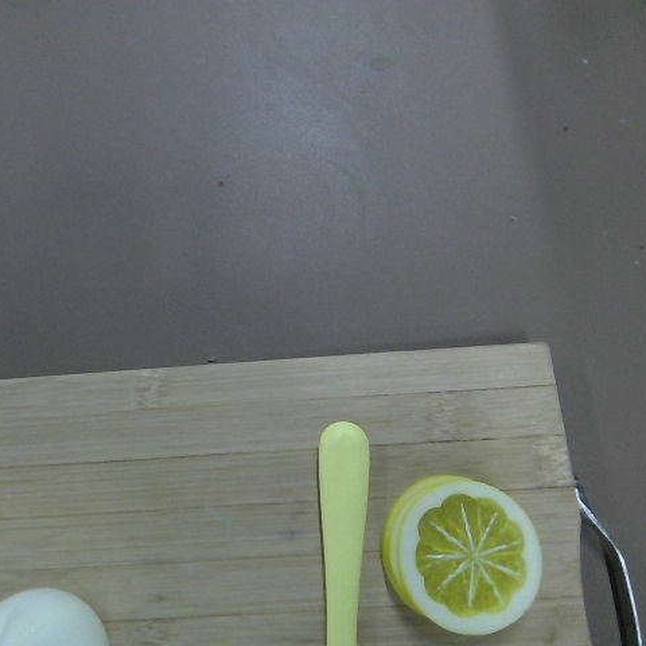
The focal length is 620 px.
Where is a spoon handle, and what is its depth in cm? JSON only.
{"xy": [343, 447], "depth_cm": 27.3}
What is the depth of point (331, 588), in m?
0.262
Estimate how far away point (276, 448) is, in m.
0.283
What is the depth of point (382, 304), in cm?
31.2
